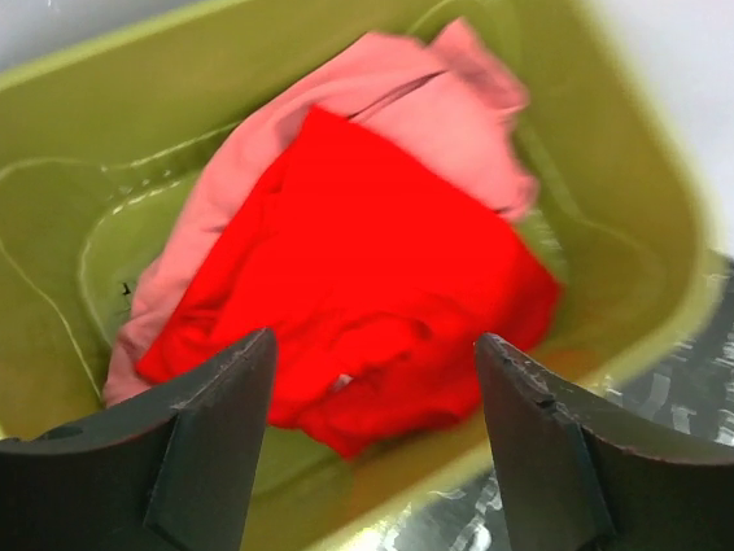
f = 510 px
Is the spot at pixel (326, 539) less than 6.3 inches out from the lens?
No.
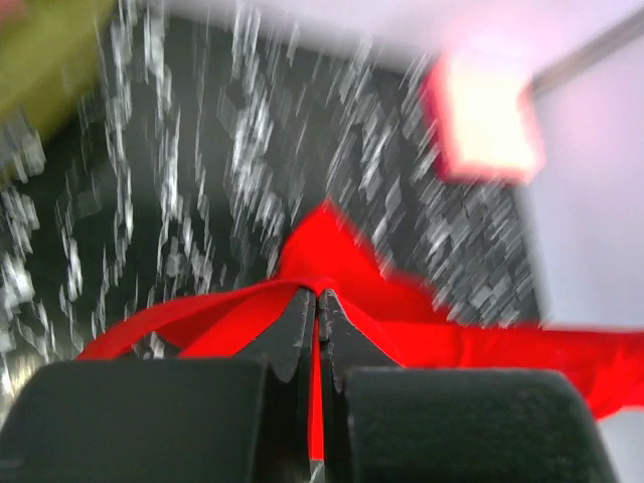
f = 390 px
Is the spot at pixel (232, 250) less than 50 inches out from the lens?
Yes.
